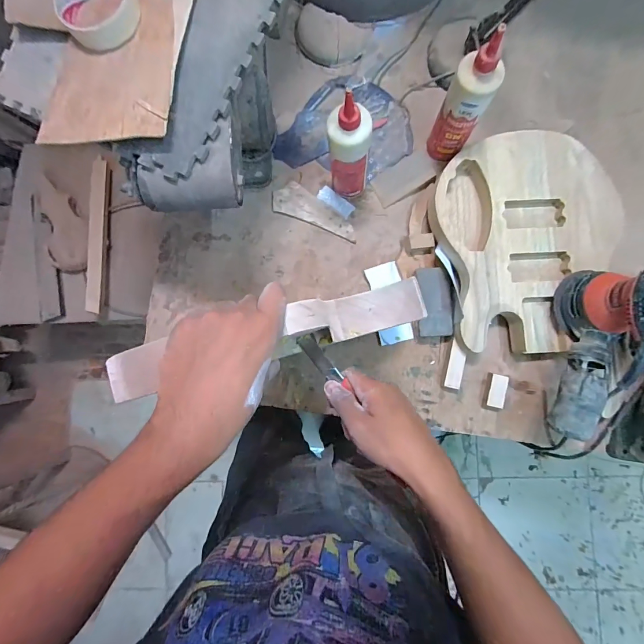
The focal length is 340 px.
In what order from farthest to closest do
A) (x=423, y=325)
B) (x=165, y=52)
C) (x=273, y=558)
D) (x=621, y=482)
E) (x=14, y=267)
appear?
1. (x=621, y=482)
2. (x=14, y=267)
3. (x=423, y=325)
4. (x=165, y=52)
5. (x=273, y=558)

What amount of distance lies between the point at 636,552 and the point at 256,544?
1.597 metres

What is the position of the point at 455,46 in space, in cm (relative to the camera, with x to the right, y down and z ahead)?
(25.1, -51.7, 64.7)

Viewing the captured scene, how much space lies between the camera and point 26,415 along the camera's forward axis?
1454 mm

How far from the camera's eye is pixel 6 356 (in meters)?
1.278

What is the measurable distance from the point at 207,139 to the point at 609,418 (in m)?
0.757

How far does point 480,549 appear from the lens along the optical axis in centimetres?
29.8

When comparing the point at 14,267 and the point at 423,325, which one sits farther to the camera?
the point at 14,267

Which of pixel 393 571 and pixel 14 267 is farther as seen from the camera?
pixel 14 267

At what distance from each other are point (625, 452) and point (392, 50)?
0.846 m

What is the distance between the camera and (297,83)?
67.7 cm

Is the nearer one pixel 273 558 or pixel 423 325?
pixel 273 558

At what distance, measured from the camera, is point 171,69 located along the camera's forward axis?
1.271 feet

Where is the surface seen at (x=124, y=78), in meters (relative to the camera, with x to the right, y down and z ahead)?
(-0.222, -0.273, 0.387)

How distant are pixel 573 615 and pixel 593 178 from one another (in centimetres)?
150.0

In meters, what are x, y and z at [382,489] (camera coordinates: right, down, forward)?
(0.085, 0.237, 0.487)

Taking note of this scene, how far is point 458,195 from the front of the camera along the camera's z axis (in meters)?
0.627

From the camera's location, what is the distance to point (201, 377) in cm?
24.7

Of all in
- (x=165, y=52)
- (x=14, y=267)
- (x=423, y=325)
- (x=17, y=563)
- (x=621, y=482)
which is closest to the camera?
(x=17, y=563)

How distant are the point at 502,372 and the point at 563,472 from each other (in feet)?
3.236

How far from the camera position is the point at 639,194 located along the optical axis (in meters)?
0.703

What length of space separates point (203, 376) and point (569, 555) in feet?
5.262

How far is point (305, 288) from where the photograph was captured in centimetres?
65.0
